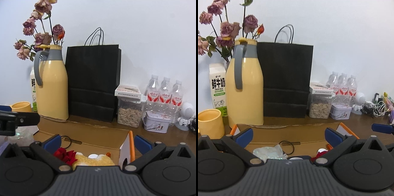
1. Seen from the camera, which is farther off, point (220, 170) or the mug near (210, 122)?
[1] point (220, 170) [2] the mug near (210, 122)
[2] the mug near (210, 122)
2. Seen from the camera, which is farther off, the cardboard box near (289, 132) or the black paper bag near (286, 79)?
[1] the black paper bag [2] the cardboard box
[1] the black paper bag
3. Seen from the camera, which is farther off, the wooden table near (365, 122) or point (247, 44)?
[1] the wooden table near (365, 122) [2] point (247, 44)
[1] the wooden table near (365, 122)
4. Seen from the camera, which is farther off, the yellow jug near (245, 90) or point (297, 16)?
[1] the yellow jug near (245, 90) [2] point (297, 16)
[2] point (297, 16)
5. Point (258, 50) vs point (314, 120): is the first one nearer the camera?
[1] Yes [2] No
[1] Yes
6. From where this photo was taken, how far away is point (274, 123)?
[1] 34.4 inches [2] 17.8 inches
[2] 17.8 inches
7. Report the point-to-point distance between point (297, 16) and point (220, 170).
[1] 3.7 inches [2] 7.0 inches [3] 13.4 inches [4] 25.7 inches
[4] 25.7 inches
